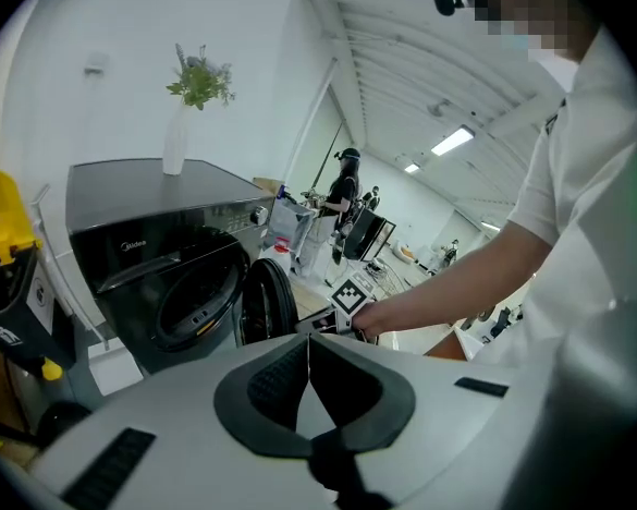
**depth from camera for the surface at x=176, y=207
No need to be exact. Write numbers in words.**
Two hundred fifty millimetres.

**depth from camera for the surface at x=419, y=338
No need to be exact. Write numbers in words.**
Two thousand fifty-four millimetres.

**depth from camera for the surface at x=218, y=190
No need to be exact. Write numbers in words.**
Four hundred five millimetres.

